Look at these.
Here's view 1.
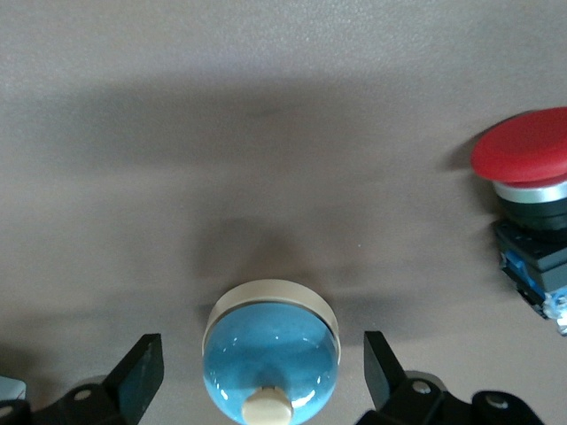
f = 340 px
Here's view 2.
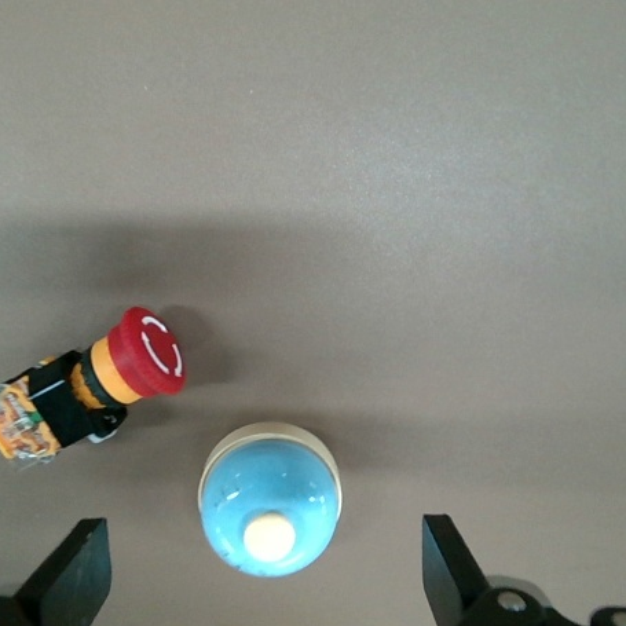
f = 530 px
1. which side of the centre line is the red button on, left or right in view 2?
left
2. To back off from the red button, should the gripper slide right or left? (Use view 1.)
left
